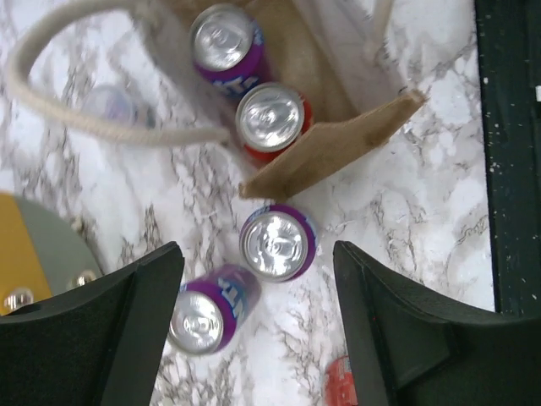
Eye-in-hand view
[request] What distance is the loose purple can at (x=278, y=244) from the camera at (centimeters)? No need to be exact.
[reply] About 26 centimeters.
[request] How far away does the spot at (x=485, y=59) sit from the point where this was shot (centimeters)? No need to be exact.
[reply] 34 centimeters.
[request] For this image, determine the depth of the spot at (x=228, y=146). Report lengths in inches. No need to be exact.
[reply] Roughly 10 inches from the viewpoint.
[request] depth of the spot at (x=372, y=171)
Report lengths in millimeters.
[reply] It's about 360 millimeters away.
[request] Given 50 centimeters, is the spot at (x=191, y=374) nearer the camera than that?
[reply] Yes
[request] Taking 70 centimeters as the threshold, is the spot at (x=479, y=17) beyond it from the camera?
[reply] No
